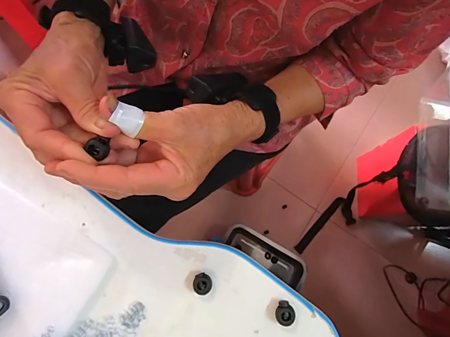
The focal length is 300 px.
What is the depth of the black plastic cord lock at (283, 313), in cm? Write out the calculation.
Edges: (285, 300), (285, 326)
Physical size: about 2.5 cm
Size in the image = 326 - 300 = 26 px
Depth = focal length * physical size / size in the image = 300 * 2.5 / 26 = 28.8 cm
